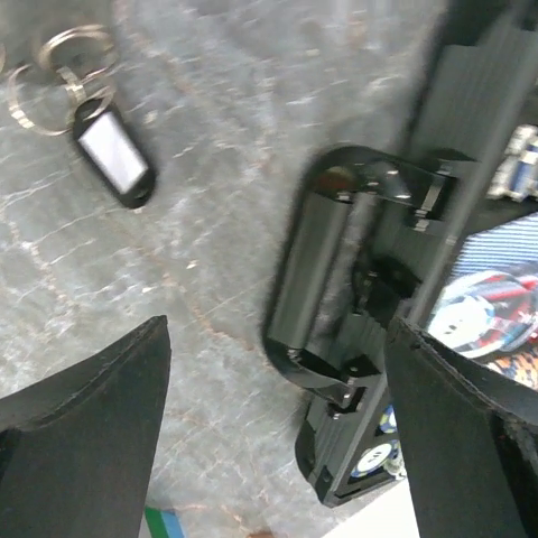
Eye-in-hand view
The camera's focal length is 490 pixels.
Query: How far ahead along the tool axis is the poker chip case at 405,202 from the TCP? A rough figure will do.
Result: That'd be 0.08 meters.
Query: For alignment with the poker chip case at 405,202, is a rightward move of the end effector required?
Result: yep
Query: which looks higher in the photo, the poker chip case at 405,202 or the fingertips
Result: In the photo, the poker chip case at 405,202 appears higher than the fingertips.
